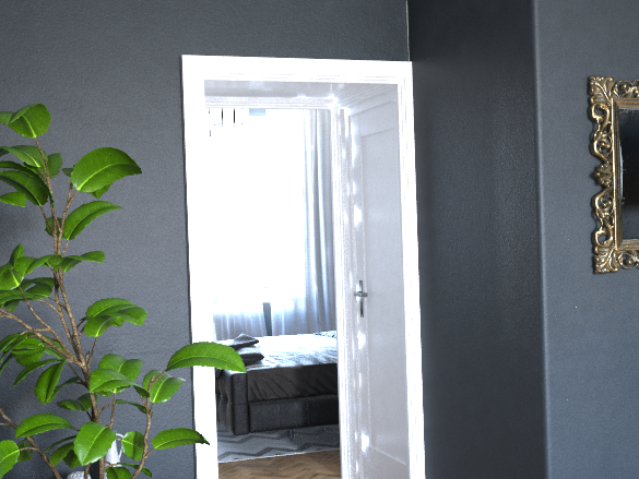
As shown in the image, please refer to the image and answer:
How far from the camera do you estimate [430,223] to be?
4610mm

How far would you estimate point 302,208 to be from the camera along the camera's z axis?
370 inches

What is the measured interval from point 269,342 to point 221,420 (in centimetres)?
100

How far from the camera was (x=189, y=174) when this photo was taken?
14.4ft

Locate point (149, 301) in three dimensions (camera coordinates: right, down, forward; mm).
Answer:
(-767, 281, 4354)

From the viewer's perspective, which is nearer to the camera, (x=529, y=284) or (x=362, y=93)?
(x=529, y=284)

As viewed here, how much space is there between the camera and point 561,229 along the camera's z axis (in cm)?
375

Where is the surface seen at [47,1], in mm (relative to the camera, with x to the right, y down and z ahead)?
(-1181, -1034, 4213)

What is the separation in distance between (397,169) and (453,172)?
67 centimetres

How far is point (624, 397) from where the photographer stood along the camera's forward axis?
3.84 m

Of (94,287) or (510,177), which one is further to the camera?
(94,287)

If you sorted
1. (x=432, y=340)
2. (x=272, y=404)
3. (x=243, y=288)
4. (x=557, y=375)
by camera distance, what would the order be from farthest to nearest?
(x=243, y=288) > (x=272, y=404) > (x=432, y=340) > (x=557, y=375)

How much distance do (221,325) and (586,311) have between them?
567cm

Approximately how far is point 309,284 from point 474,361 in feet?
17.0

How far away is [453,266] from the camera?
440 cm

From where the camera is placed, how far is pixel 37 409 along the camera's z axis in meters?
4.19

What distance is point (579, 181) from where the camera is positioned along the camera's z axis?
149 inches

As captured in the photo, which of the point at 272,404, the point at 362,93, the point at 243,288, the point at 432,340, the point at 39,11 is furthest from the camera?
the point at 243,288

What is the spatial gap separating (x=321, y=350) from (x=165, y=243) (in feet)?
9.12

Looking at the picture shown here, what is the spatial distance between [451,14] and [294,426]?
3136 millimetres

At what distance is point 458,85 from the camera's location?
14.1ft

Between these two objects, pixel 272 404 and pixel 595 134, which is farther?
pixel 272 404

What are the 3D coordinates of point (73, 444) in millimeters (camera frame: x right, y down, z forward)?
(-825, 690, 3242)
